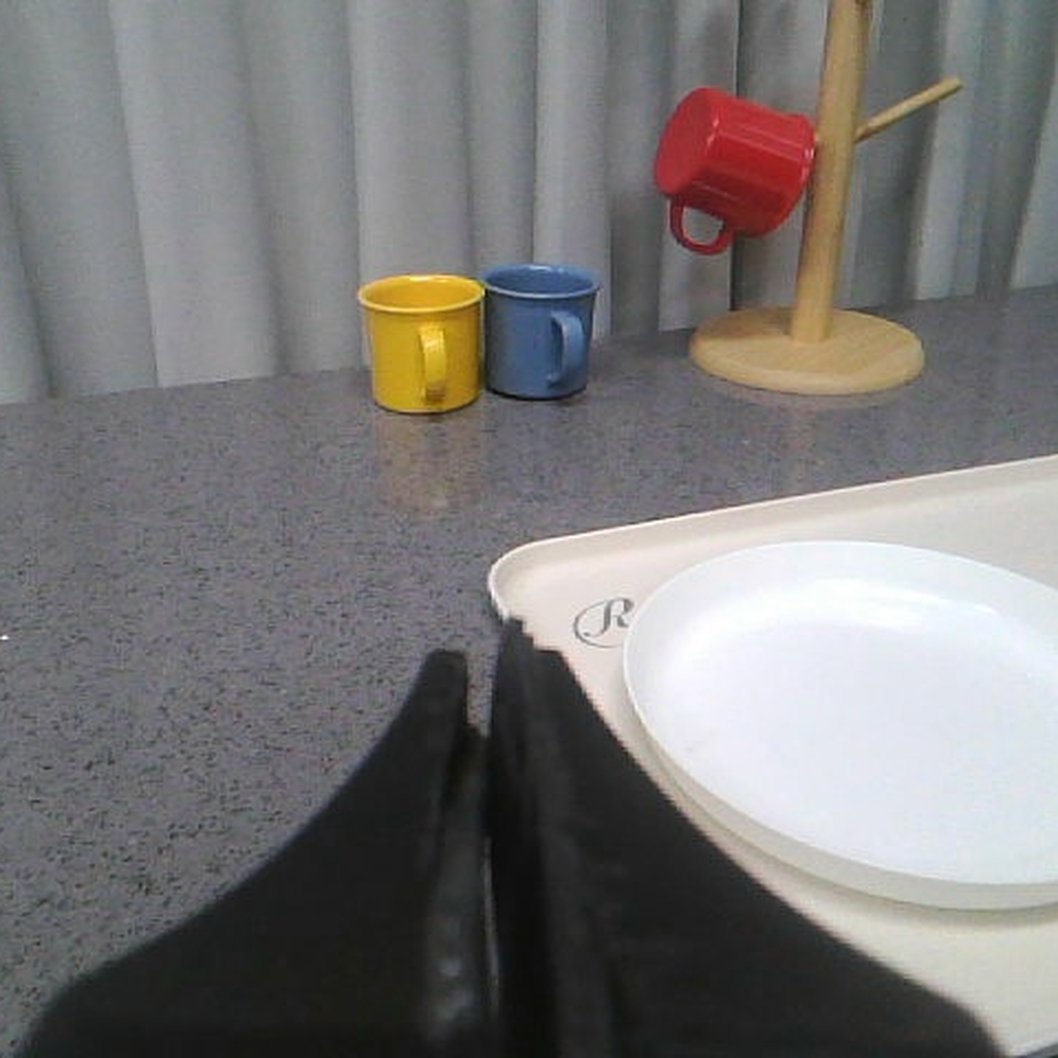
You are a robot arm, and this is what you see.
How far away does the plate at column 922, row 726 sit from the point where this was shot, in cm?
around 36.9 cm
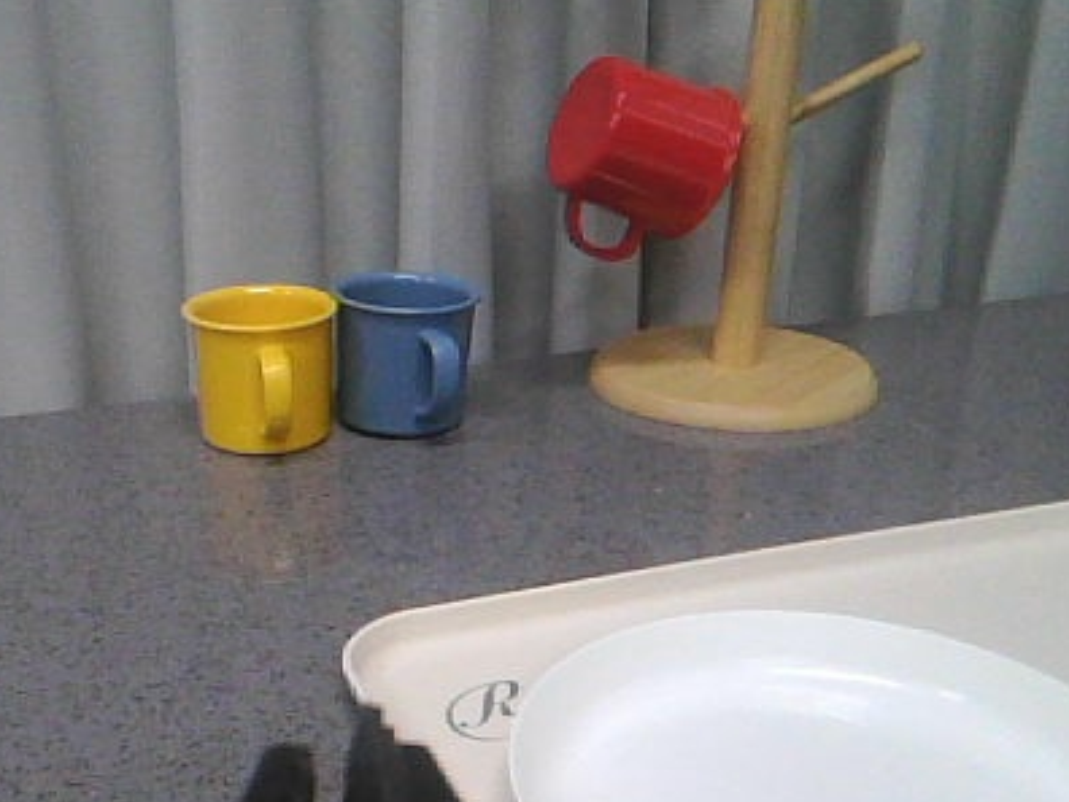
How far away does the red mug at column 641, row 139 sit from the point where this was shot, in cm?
around 61.8 cm
